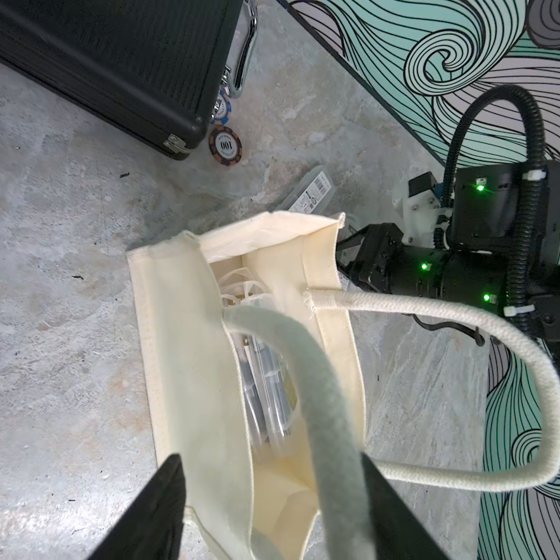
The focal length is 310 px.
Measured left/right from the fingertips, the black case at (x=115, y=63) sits 0.116 meters to the left.
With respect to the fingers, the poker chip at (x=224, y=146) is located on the left.
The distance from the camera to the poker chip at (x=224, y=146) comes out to 0.355 meters.
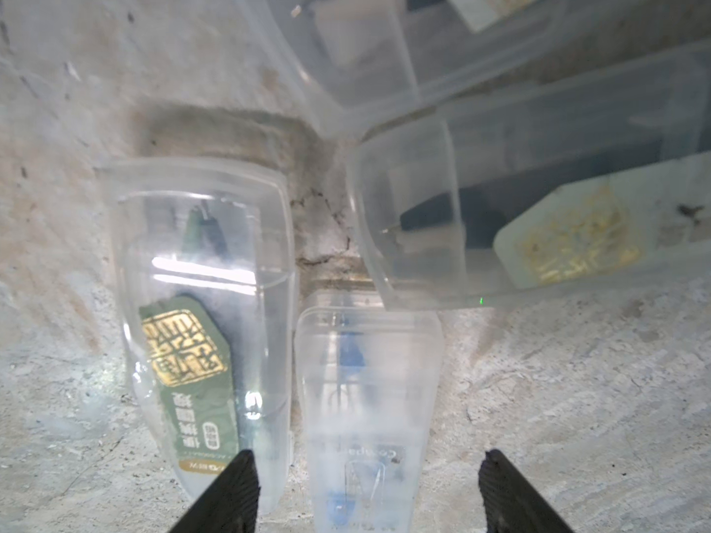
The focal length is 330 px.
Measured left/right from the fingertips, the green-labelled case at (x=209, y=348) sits 0.044 meters to the left.
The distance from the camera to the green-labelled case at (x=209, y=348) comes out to 0.094 meters.
